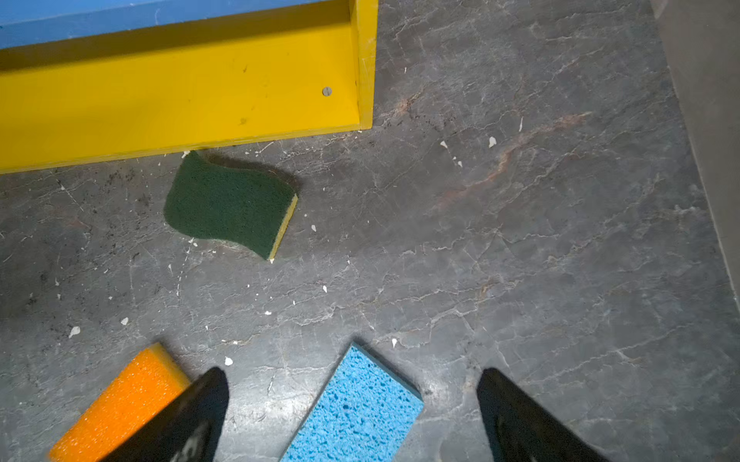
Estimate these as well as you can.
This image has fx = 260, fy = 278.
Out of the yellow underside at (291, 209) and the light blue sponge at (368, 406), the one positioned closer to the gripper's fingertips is the light blue sponge.
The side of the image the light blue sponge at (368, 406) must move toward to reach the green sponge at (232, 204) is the left.
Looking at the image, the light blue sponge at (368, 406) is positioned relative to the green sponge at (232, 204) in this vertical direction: down.
